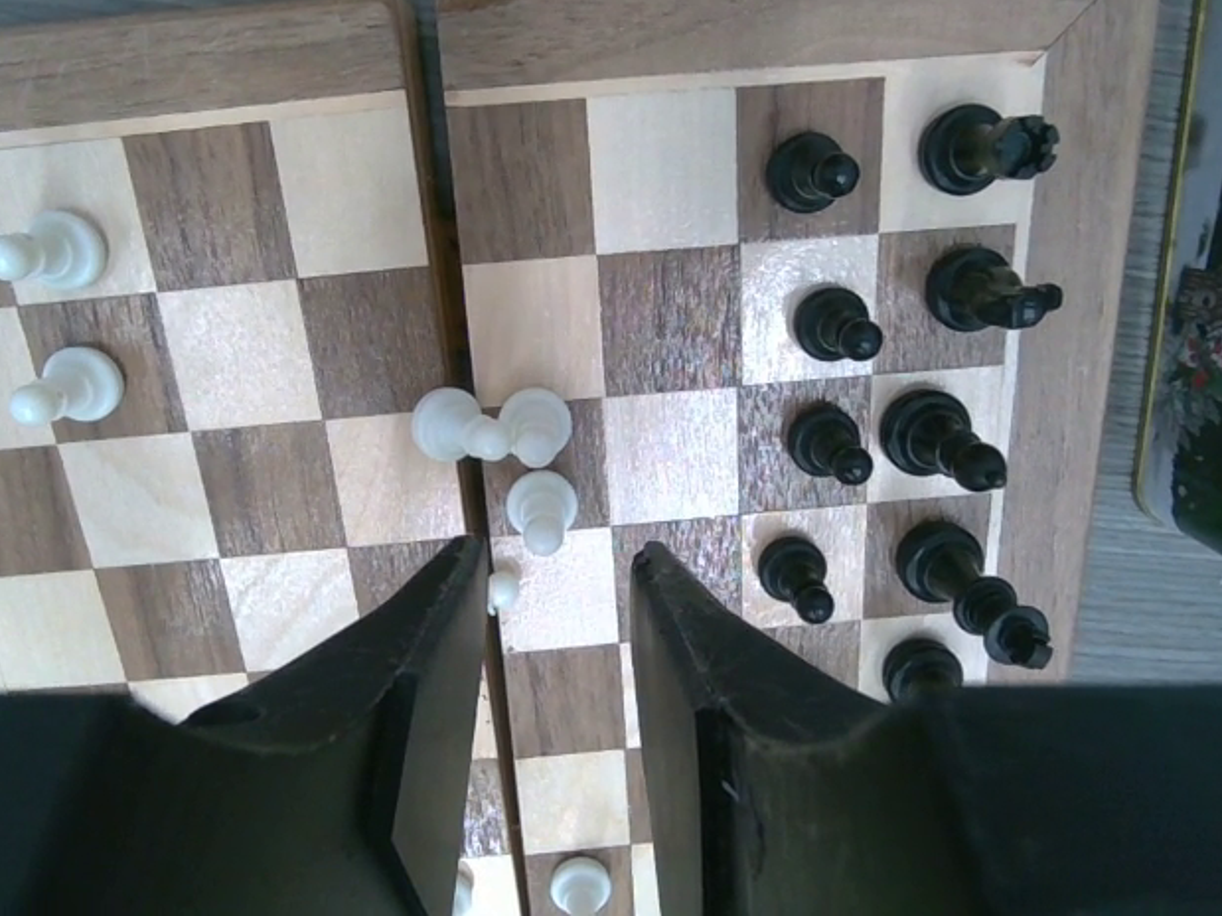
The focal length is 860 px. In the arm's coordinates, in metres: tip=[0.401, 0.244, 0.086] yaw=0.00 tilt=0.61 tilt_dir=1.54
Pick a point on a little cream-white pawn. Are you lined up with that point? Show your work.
Little cream-white pawn: at (541, 502)
Going straight down, the gripper lands at: (551, 483)
Error right in the picture ≈ -0.002 m
Error up in the picture ≈ -0.004 m
Picture right, in the arm's axes = (cos(yaw), sin(yaw)) = (cos(0.00), sin(0.00)) = (1.000, 0.000)
Picture up, in the arm's axes = (-sin(yaw), cos(yaw)) = (0.000, 1.000)
Move = error right × picture right + error up × picture up = -0.002 × (1.000, 0.000) + (-0.004) × (0.000, 1.000) = (-0.002, -0.004) m
Goal = tip + move = (0.401, 0.244) + (-0.002, -0.004) = (0.399, 0.240) m
Length of the move = √((-0.002)² + (-0.004)²) = 0.004 m
Lined up (within 0.02 m)? 0.004 < 0.02, so yes
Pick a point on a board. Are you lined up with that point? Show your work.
Board: at (630, 85)
Going straight down, the gripper lands at: (551, 483)
Error right in the picture ≈ 0.016 m
Error up in the picture ≈ 0.083 m
Picture right, in the arm's axes = (cos(yaw), sin(yaw)) = (cos(0.00), sin(0.00)) = (1.000, 0.000)
Picture up, in the arm's axes = (-sin(yaw), cos(yaw)) = (0.000, 1.000)
Move = error right × picture right + error up × picture up = 0.016 × (1.000, 0.000) + 0.083 × (0.000, 1.000) = (0.016, 0.083) m
Goal = tip + move = (0.401, 0.244) + (0.016, 0.083) = (0.417, 0.327) m
Length of the move = √(0.016² + 0.083²) = 0.085 m
Lined up (within 0.02 m)? 0.085 ≥ 0.02, so no
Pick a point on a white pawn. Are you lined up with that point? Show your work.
White pawn: at (54, 255)
Going straight down, the gripper lands at: (551, 483)
Error right in the picture ≈ -0.096 m
Error up in the picture ≈ 0.050 m
Picture right, in the arm's axes = (cos(yaw), sin(yaw)) = (cos(0.00), sin(0.00)) = (1.000, 0.000)
Picture up, in the arm's axes = (-sin(yaw), cos(yaw)) = (0.000, 1.000)
Move = error right × picture right + error up × picture up = -0.096 × (1.000, 0.000) + 0.050 × (0.000, 1.000) = (-0.096, 0.050) m
Goal = tip + move = (0.401, 0.244) + (-0.096, 0.050) = (0.305, 0.294) m
Length of the move = √((-0.096)² + 0.050²) = 0.108 m
Lined up (within 0.02 m)? 0.108 ≥ 0.02, so no
